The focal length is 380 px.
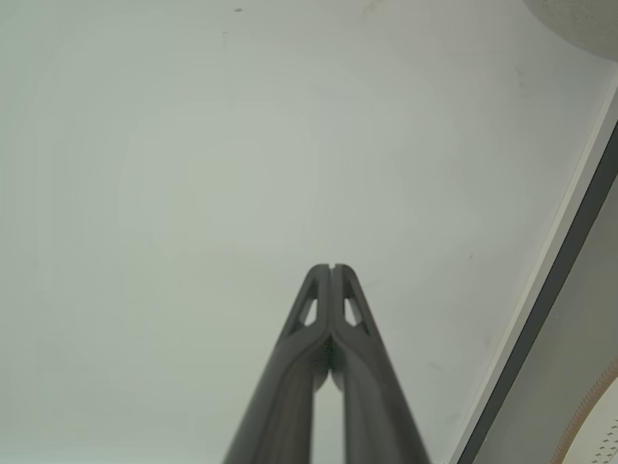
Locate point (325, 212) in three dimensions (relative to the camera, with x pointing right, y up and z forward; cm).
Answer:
(2.5, 2.9, 58.7)

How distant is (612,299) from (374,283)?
14.38 inches

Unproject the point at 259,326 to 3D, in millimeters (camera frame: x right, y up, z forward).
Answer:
(-92, -175, 710)

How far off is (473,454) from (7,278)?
1036mm

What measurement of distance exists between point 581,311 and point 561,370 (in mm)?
116

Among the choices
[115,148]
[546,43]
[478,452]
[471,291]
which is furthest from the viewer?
[478,452]

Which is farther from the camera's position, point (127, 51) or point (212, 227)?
point (212, 227)

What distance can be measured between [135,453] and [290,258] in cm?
67.4

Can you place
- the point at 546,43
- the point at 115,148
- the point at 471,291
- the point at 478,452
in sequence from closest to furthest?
the point at 546,43 < the point at 115,148 < the point at 471,291 < the point at 478,452

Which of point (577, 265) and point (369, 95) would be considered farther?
point (577, 265)

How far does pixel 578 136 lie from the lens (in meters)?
0.511

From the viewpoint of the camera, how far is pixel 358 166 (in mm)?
547

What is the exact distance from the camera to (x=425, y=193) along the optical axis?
56.5cm

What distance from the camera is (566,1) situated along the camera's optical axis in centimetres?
25.9

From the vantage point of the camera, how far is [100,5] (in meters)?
0.457

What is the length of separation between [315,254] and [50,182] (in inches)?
16.27

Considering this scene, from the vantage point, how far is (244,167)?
0.556 metres

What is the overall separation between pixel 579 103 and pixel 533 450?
0.626 m

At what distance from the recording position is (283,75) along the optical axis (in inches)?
19.28

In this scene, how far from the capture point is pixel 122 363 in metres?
0.765

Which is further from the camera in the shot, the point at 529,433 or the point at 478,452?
the point at 478,452

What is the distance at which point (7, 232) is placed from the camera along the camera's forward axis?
62.3cm

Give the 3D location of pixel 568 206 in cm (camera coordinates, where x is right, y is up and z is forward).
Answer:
(40.7, 3.9, 56.2)
